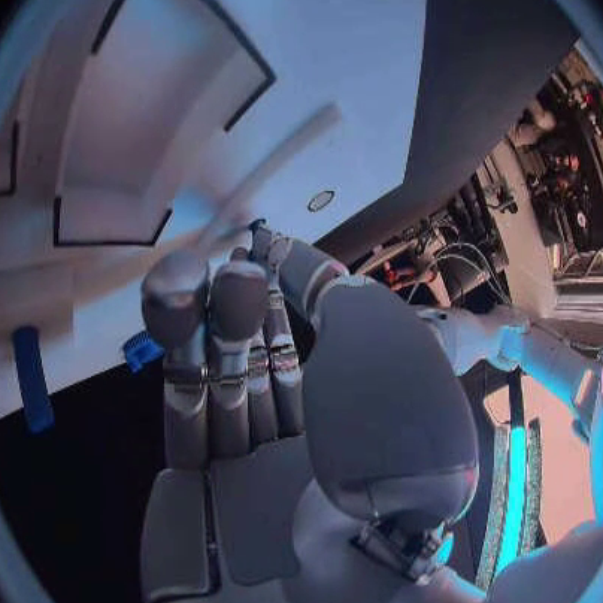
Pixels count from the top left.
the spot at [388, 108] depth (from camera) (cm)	9.0
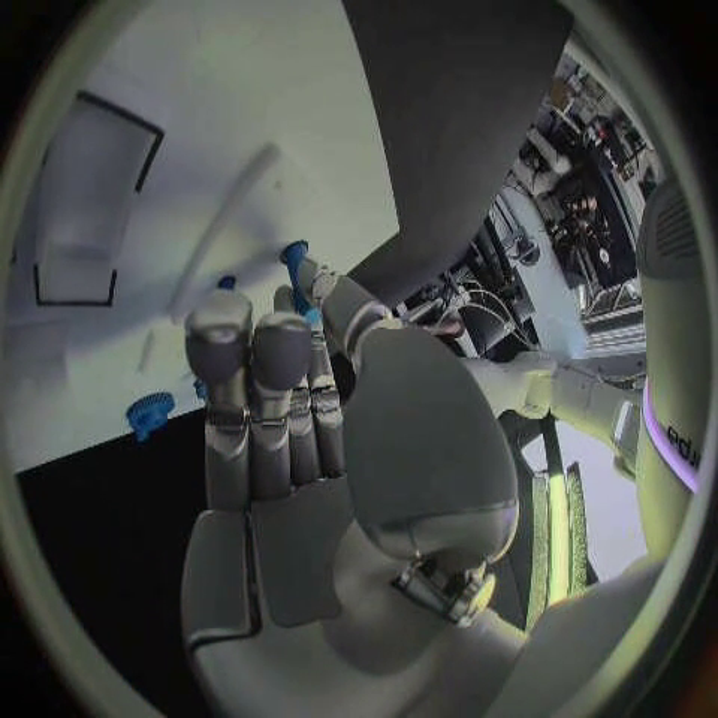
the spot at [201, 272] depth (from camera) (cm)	9.4
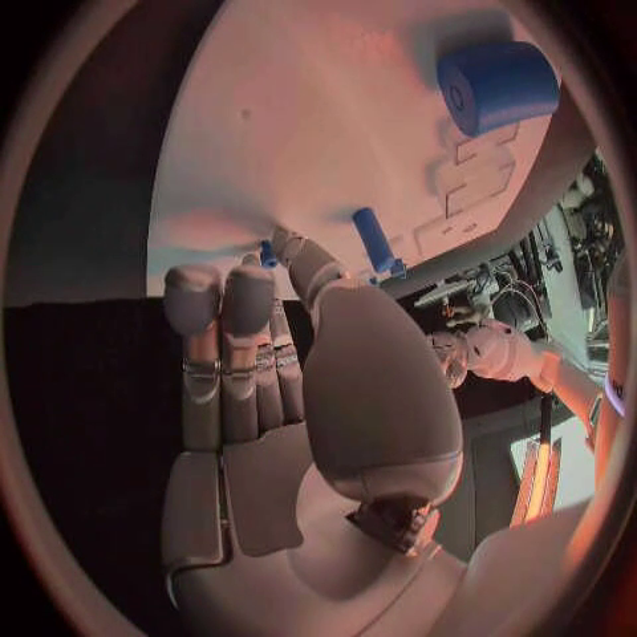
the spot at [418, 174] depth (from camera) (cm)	10.2
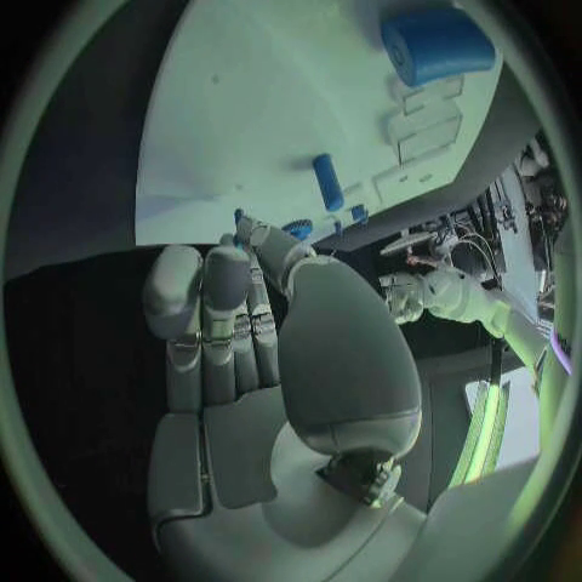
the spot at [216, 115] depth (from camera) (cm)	6.7
